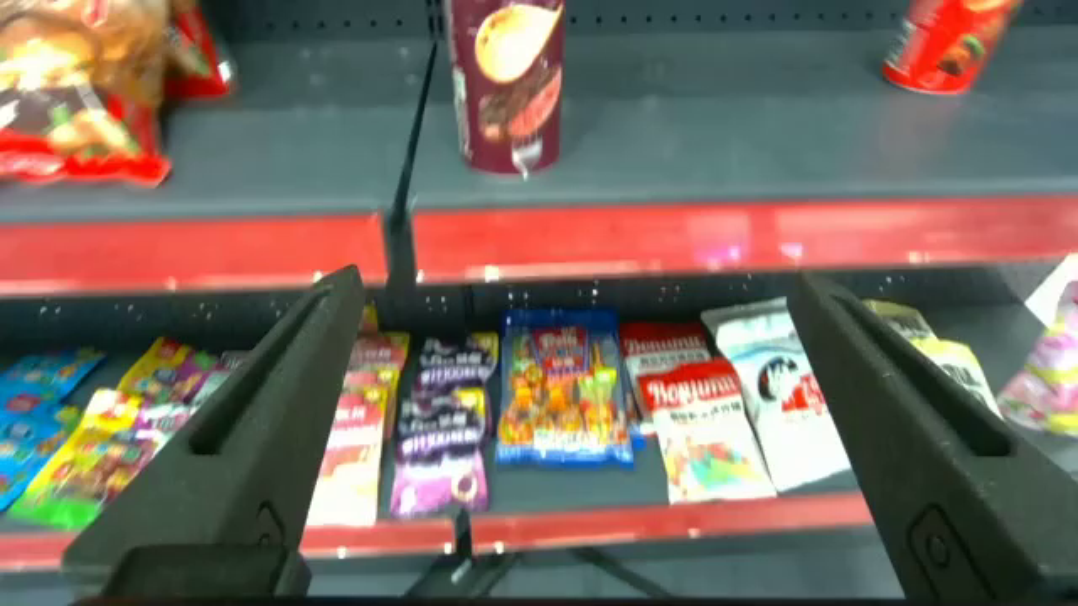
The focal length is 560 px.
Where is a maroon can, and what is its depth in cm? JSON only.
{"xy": [504, 85], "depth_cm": 30.0}
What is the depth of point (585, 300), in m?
0.78
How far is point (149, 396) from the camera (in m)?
0.69
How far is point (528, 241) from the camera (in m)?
0.32
